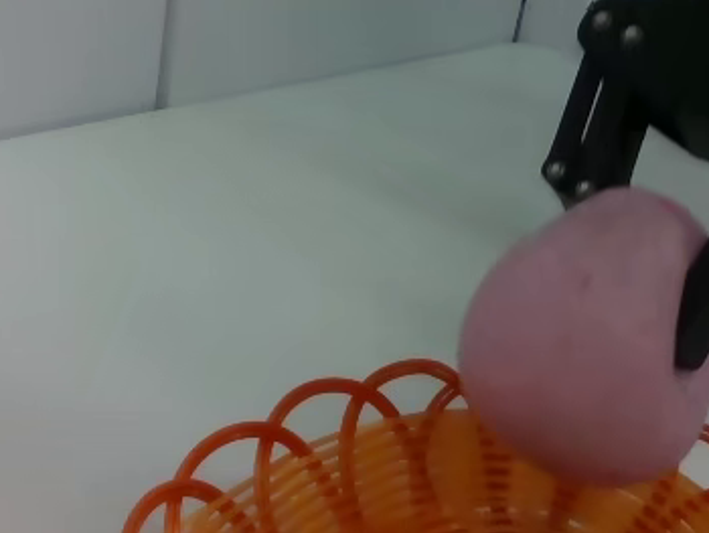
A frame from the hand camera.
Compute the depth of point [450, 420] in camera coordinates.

320 mm.

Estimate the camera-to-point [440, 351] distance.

427 mm.

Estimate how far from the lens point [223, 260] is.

467 mm.

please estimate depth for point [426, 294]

468 mm.

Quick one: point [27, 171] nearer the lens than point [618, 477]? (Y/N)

N.

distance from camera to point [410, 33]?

779 mm.

